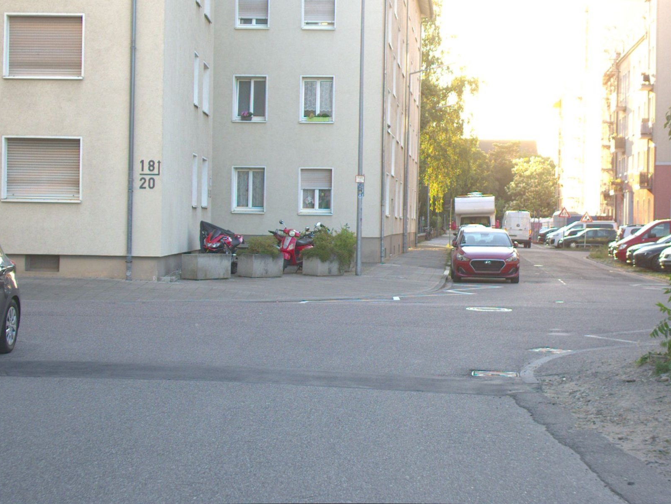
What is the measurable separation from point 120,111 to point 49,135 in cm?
170

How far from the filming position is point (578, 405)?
13285 millimetres

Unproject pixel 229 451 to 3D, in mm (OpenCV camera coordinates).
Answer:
(-735, 1363, 9921)

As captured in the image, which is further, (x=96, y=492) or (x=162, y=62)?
(x=162, y=62)

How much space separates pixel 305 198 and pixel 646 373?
114 feet

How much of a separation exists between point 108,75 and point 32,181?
2.99 m

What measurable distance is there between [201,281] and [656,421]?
22465 mm

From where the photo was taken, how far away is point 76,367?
1463cm

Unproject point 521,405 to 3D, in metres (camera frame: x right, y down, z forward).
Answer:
(1.74, 1.42, 13.42)

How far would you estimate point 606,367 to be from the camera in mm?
15950

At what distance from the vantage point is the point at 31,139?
107 feet

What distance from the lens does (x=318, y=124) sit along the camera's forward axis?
1920 inches

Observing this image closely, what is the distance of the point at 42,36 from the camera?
3260cm

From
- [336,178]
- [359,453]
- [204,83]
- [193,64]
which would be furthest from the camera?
[336,178]

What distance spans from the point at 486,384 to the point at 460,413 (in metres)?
2.07

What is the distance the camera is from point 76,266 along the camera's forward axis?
3255 centimetres

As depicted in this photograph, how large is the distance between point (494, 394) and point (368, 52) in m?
35.4

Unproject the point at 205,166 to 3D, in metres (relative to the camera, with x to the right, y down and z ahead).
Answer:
(-3.59, -2.33, 39.73)

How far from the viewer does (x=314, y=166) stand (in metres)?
48.8

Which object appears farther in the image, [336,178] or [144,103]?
[336,178]

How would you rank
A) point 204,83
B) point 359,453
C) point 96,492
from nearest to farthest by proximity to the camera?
point 96,492
point 359,453
point 204,83

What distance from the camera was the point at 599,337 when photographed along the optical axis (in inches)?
793

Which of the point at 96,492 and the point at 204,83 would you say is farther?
the point at 204,83
